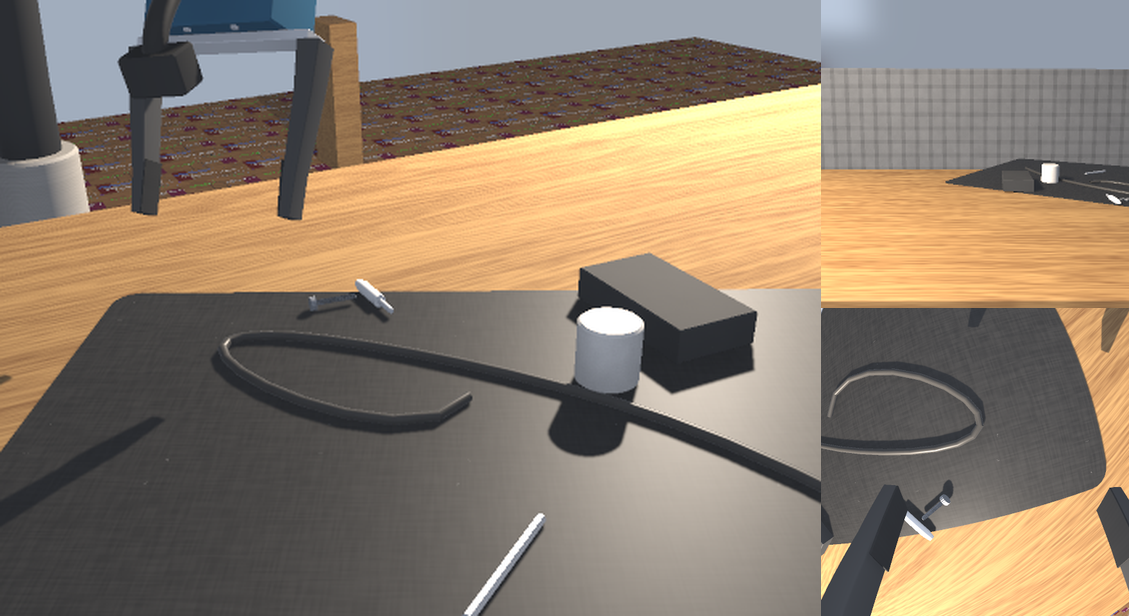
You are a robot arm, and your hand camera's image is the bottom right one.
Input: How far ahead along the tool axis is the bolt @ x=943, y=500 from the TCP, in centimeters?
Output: Looks like 4.6 centimeters.
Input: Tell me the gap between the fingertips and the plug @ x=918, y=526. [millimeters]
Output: I'd put it at 114 millimeters.
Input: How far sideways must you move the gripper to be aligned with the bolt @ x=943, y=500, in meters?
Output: Around 0.044 meters left.
